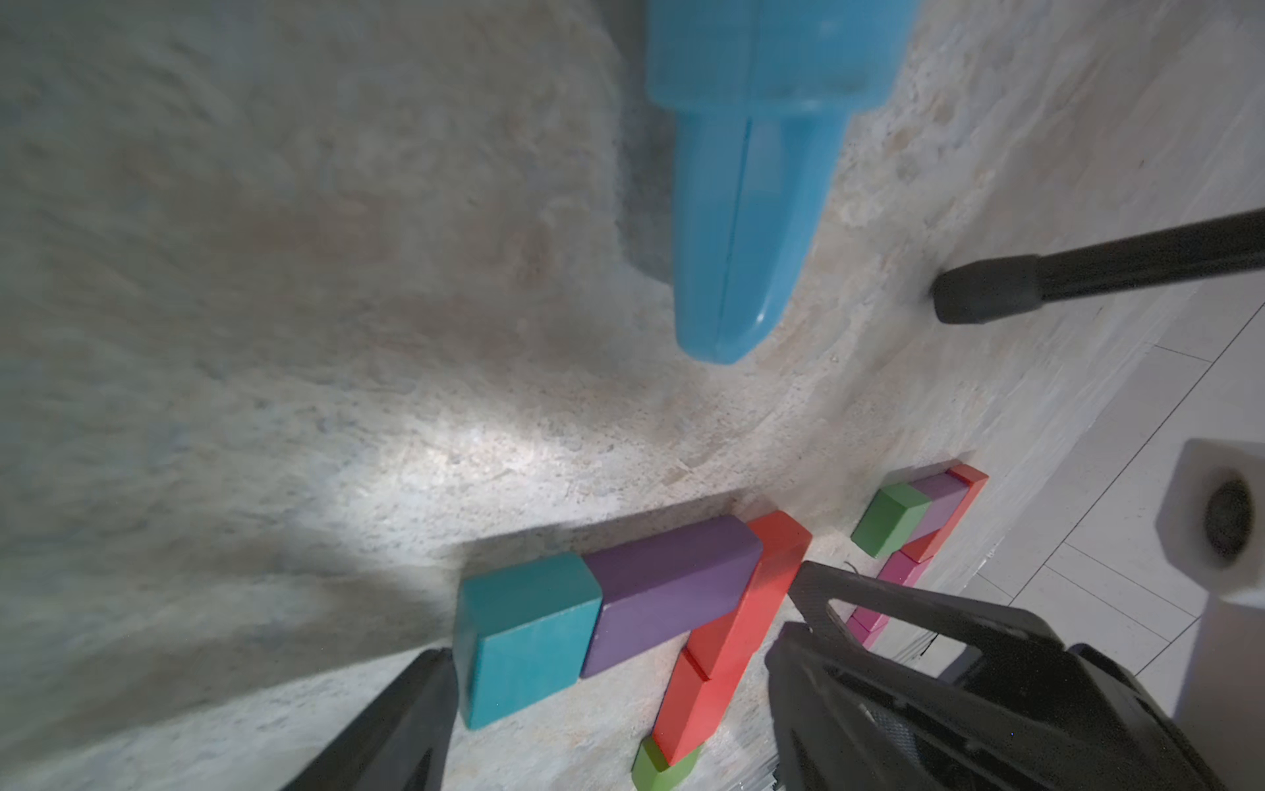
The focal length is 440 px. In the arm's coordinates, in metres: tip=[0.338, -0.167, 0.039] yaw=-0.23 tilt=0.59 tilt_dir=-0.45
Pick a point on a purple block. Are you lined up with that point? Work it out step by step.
Purple block: pixel (674, 578)
Going straight down, the gripper lands at: (592, 624)
Offset right in the image ≈ 0.024 m
Offset up in the image ≈ -0.002 m
Image right, in the arm's axes = (cos(yaw), sin(yaw)) = (cos(-0.23), sin(-0.23)) = (0.974, -0.228)
Image up, in the arm's axes = (-sin(yaw), cos(yaw)) = (0.228, 0.974)
Move = offset right · image right + offset up · image up = 0.024 · (0.974, -0.228) + (-0.002) · (0.228, 0.974) = (0.023, -0.007) m
Goal = tip + move = (0.338, -0.167) + (0.023, -0.007) = (0.361, -0.174) m
Distance to move = √(0.023² + (-0.007)²) = 0.024 m
Lined up (within 0.02 m)? 0.024 ≥ 0.02, so no
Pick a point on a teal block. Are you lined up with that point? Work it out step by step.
Teal block: pixel (529, 608)
Going straight down, the gripper lands at: (592, 624)
Offset right in the image ≈ -0.012 m
Offset up in the image ≈ 0.013 m
Image right, in the arm's axes = (cos(yaw), sin(yaw)) = (cos(-0.23), sin(-0.23)) = (0.974, -0.228)
Image up, in the arm's axes = (-sin(yaw), cos(yaw)) = (0.228, 0.974)
Move = offset right · image right + offset up · image up = -0.012 · (0.974, -0.228) + 0.013 · (0.228, 0.974) = (-0.009, 0.015) m
Goal = tip + move = (0.338, -0.167) + (-0.009, 0.015) = (0.329, -0.152) m
Distance to move = √((-0.009)² + 0.015²) = 0.017 m
Lined up (within 0.02 m)? 0.017 < 0.02, so yes
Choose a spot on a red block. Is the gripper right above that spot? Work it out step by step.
Red block: pixel (722, 644)
Going straight down, the gripper lands at: (592, 624)
Offset right in the image ≈ 0.051 m
Offset up in the image ≈ -0.056 m
Image right, in the arm's axes = (cos(yaw), sin(yaw)) = (cos(-0.23), sin(-0.23)) = (0.974, -0.228)
Image up, in the arm's axes = (-sin(yaw), cos(yaw)) = (0.228, 0.974)
Move = offset right · image right + offset up · image up = 0.051 · (0.974, -0.228) + (-0.056) · (0.228, 0.974) = (0.037, -0.066) m
Goal = tip + move = (0.338, -0.167) + (0.037, -0.066) = (0.375, -0.233) m
Distance to move = √(0.037² + (-0.066)²) = 0.076 m
Lined up (within 0.02 m)? 0.076 ≥ 0.02, so no
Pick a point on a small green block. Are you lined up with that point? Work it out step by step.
Small green block: pixel (898, 506)
Going straight down, the gripper lands at: (592, 624)
Offset right in the image ≈ 0.164 m
Offset up in the image ≈ -0.054 m, ignoring height (the point only appears above the landing spot because of the viewpoint)
Image right, in the arm's axes = (cos(yaw), sin(yaw)) = (cos(-0.23), sin(-0.23)) = (0.974, -0.228)
Image up, in the arm's axes = (-sin(yaw), cos(yaw)) = (0.228, 0.974)
Move = offset right · image right + offset up · image up = 0.164 · (0.974, -0.228) + (-0.054) · (0.228, 0.974) = (0.147, -0.090) m
Goal = tip + move = (0.338, -0.167) + (0.147, -0.090) = (0.485, -0.257) m
Distance to move = √(0.147² + (-0.090)²) = 0.172 m
Lined up (within 0.02 m)? 0.172 ≥ 0.02, so no
